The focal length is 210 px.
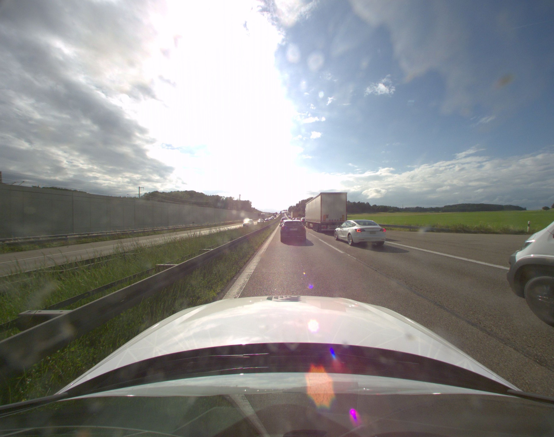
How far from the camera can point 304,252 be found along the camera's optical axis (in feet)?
30.5

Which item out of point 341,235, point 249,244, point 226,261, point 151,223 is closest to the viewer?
point 226,261

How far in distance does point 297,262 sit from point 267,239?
27.7ft

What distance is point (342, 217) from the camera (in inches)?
794

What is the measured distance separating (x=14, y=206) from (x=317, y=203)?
1132 inches

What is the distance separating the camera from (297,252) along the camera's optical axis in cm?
940

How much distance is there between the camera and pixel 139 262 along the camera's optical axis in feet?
13.4

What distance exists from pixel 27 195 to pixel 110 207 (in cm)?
968

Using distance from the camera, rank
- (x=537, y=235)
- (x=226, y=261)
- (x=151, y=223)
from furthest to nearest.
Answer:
(x=151, y=223), (x=226, y=261), (x=537, y=235)

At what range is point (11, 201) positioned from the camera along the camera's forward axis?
62.1 feet

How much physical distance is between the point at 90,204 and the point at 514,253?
3669 cm

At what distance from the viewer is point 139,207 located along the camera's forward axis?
3583cm

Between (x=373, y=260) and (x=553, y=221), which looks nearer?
(x=553, y=221)

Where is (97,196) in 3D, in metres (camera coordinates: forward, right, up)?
(27.65, -24.51, 2.76)

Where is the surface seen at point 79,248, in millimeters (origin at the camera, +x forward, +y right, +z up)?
(15235, -14777, -2271)

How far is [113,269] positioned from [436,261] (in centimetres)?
886

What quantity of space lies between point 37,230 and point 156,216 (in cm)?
1972

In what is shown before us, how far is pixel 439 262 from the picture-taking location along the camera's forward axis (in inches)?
273

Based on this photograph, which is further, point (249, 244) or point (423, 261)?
point (249, 244)

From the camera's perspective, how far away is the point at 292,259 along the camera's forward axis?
771 cm

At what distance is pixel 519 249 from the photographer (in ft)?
10.6

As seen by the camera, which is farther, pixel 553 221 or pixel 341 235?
pixel 341 235

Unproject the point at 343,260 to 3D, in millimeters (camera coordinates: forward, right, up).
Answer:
(7408, 2228, -1540)
